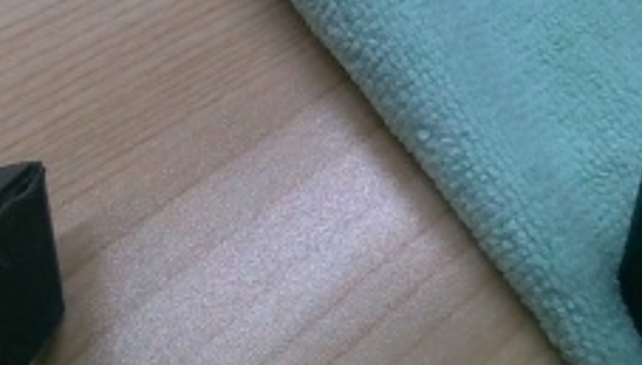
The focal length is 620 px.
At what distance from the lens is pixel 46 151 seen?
106 mm

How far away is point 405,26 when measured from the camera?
0.343ft

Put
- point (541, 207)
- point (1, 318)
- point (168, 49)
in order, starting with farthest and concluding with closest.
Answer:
point (168, 49) → point (541, 207) → point (1, 318)

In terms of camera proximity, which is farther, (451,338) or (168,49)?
(168,49)

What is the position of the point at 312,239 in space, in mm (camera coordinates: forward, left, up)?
(102, 2, -9)

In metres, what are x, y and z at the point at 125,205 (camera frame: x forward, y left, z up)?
(0.103, 0.033, -0.004)

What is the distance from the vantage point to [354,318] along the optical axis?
9.7 cm

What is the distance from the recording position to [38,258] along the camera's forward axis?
7.8 centimetres

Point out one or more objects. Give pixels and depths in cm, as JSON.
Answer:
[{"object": "towel", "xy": [617, 32], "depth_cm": 11.4}]

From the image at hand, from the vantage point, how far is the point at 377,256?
0.102m

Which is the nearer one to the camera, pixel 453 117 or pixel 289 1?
pixel 453 117

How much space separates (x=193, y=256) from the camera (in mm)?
100

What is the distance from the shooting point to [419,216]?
105mm

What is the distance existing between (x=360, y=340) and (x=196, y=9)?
0.071 m

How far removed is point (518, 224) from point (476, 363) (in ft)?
0.074

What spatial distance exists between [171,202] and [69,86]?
0.101ft

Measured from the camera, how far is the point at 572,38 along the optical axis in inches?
4.41

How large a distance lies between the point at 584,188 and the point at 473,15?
35 millimetres
